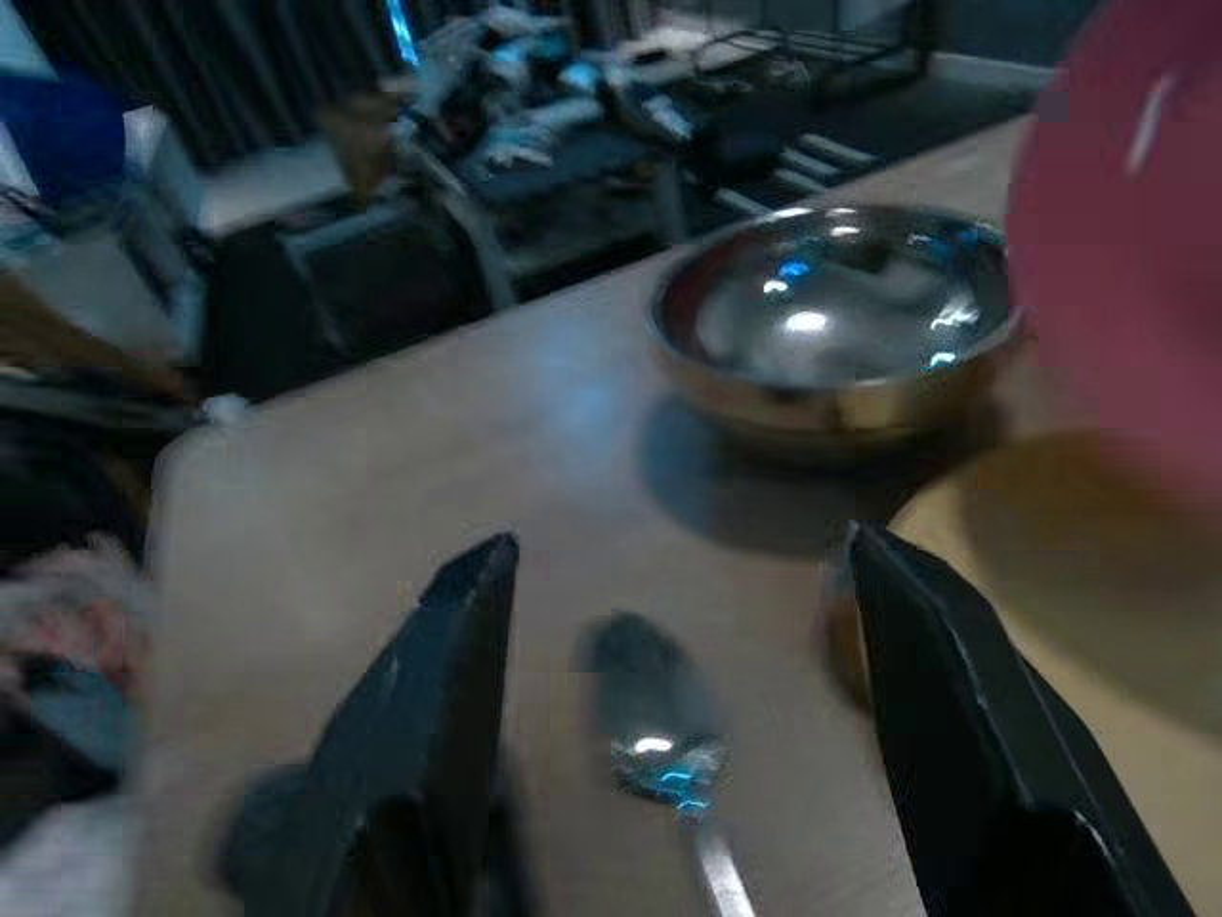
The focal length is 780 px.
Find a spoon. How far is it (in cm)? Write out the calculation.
Position in the image: (655, 715)
Edges: (625, 784), (726, 751)
Size in the image = √((726 - 625)² + (784 - 751)²) = 106 px
Real size ≈ 3.1 cm
Distance from the camera = focal length · real size / size in the image = 780 · 3.1 / 106 = 22.8 cm
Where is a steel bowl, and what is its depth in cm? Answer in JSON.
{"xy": [837, 333], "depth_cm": 33.2}
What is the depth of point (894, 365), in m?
0.313
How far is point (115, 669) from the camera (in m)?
1.139
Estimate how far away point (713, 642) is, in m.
0.256
